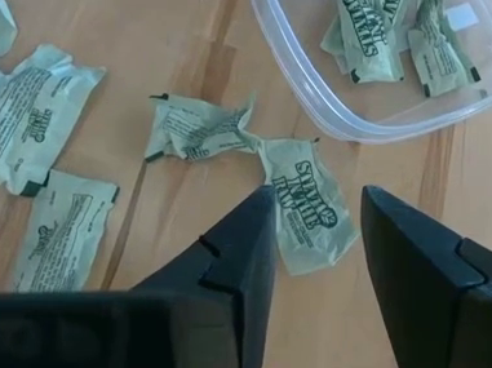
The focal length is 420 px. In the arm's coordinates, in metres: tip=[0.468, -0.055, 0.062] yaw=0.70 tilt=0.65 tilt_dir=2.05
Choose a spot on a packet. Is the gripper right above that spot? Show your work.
Packet: at (310, 211)
Going straight down, the gripper lands at: (289, 226)
Error right in the image ~ 0.008 m
Error up in the image ~ 0.006 m
Image right, in the arm's axes = (cos(yaw), sin(yaw)) = (cos(0.70), sin(0.70)) = (0.765, 0.644)
Image up, in the arm's axes = (-sin(yaw), cos(yaw)) = (-0.644, 0.765)
Move = error right * image right + error up * image up = 0.008 * (0.765, 0.644) + 0.006 * (-0.644, 0.765) = (0.002, 0.010) m
Goal = tip + move = (0.468, -0.055) + (0.002, 0.010) = (0.470, -0.045) m
Distance to move = sqrt(0.002**2 + 0.010**2) = 0.010 m
Lined up (within 0.02 m)? 0.010 < 0.02, so yes
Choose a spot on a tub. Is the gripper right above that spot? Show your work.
Tub: at (433, 17)
Going straight down, the gripper lands at: (289, 226)
Error right in the image ~ 0.066 m
Error up in the image ~ 0.096 m
Image right, in the arm's axes = (cos(yaw), sin(yaw)) = (cos(0.70), sin(0.70)) = (0.765, 0.644)
Image up, in the arm's axes = (-sin(yaw), cos(yaw)) = (-0.644, 0.765)
Move = error right * image right + error up * image up = 0.066 * (0.765, 0.644) + 0.096 * (-0.644, 0.765) = (-0.011, 0.116) m
Goal = tip + move = (0.468, -0.055) + (-0.011, 0.116) = (0.457, 0.061) m
Distance to move = sqrt((-0.011)**2 + 0.116**2) = 0.117 m
Lined up (within 0.02 m)? 0.117 >= 0.02, so no
